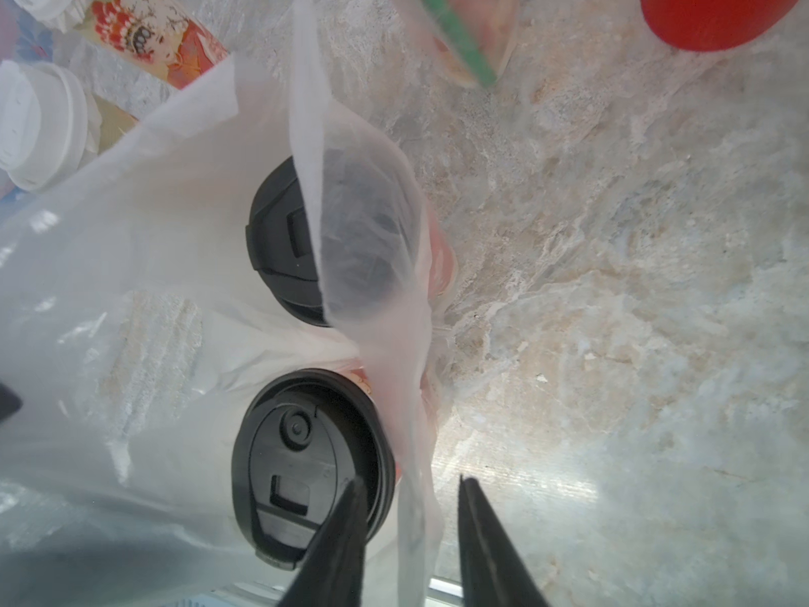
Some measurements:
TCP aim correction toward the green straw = right: 2.6 cm and up: 13.8 cm
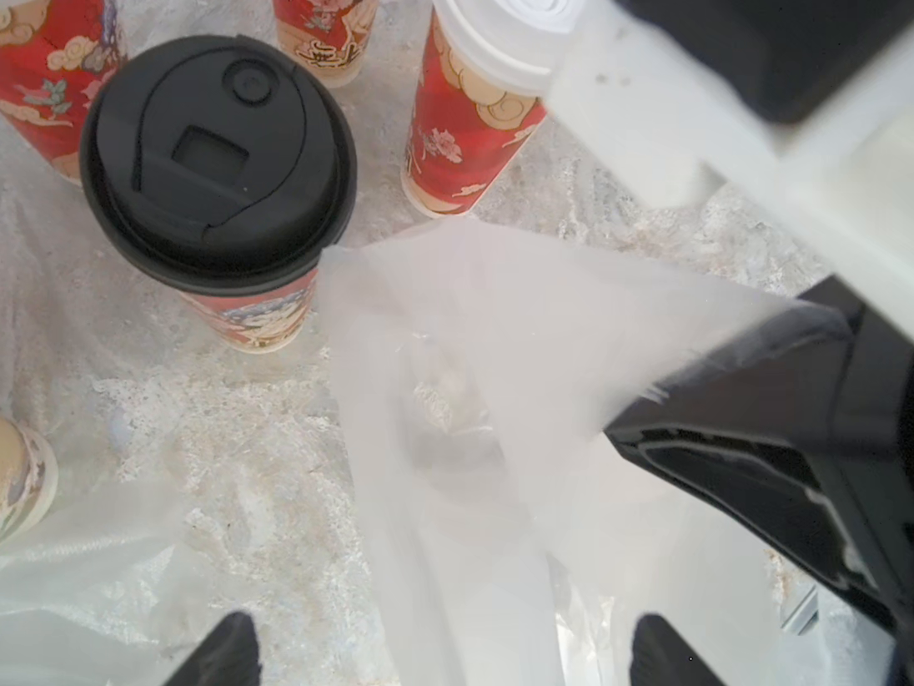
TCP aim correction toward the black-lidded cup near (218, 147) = left: 7.6 cm and up: 5.2 cm
